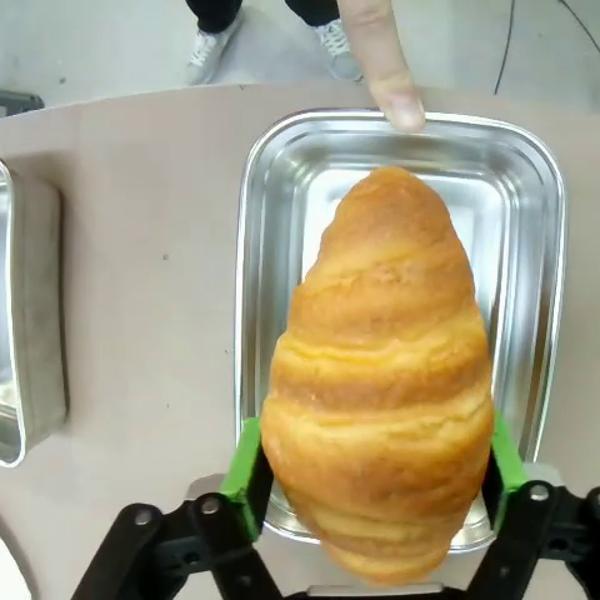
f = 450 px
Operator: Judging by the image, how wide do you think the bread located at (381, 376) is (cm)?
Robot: About 6 centimeters
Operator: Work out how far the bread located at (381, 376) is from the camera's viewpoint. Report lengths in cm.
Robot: About 10 centimeters
